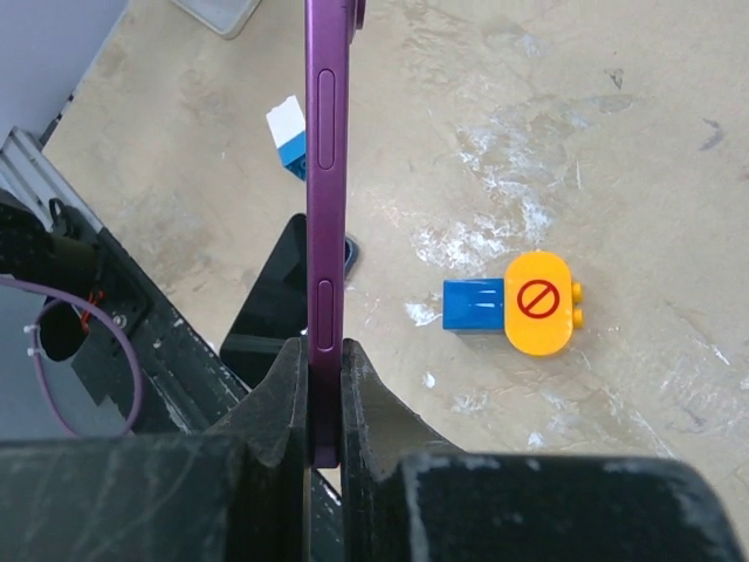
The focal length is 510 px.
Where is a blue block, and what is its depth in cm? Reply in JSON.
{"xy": [472, 295], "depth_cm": 32.0}
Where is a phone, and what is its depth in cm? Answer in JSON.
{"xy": [327, 210], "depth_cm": 10.2}
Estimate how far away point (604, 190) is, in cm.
32.5
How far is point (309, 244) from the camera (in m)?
0.106
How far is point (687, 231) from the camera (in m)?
0.299
